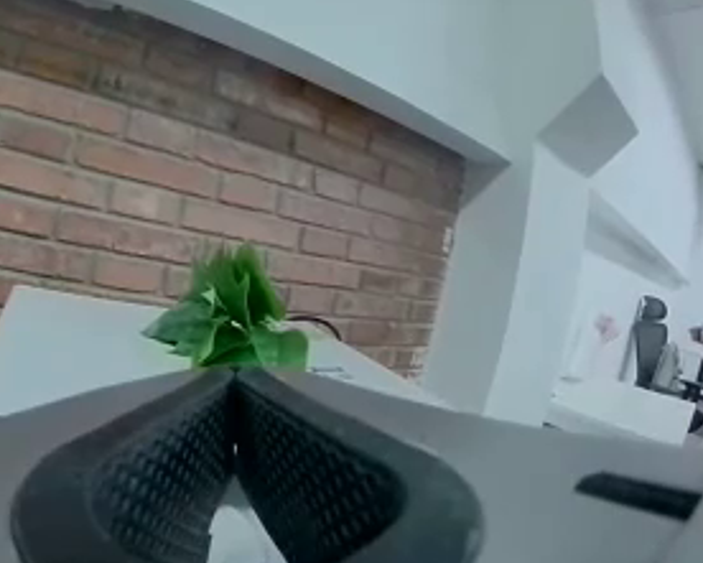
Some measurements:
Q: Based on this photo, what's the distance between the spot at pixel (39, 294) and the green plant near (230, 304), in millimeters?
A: Around 243 mm
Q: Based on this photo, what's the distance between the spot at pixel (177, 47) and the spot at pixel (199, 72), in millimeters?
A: Around 57 mm
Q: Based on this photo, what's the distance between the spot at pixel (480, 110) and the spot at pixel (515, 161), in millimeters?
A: Around 175 mm
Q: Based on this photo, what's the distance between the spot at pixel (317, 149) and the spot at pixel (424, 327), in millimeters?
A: Around 547 mm
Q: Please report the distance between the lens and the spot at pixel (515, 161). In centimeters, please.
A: Around 91.9 cm
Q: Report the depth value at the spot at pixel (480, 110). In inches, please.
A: Around 32.1 in
